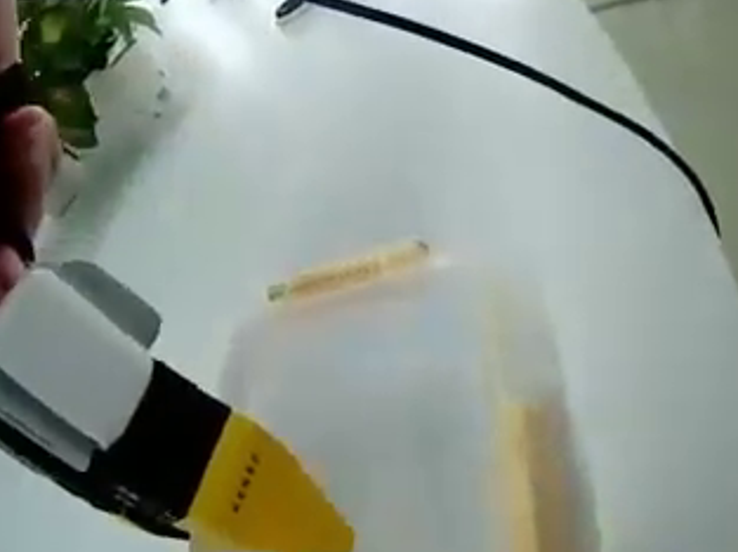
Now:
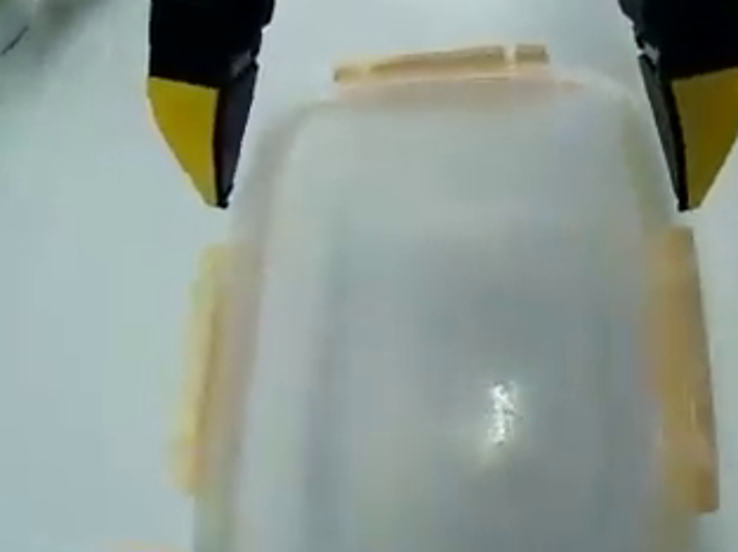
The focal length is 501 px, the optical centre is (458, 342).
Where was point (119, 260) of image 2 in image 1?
hidden
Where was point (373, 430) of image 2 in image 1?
out of view
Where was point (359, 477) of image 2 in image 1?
out of view
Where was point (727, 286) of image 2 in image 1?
[676, 395]
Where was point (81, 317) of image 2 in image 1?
hidden
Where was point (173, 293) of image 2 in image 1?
hidden
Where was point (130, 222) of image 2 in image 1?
hidden
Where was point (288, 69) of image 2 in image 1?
[284, 246]
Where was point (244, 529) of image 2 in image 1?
out of view
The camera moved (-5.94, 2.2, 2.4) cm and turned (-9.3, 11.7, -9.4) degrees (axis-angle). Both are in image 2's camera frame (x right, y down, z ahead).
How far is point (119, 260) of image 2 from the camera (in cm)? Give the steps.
In image 1: hidden, so can't triangulate
Depth: about 21.5 cm
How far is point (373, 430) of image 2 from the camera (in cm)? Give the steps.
In image 1: out of view, so can't triangulate
Depth: about 17.3 cm
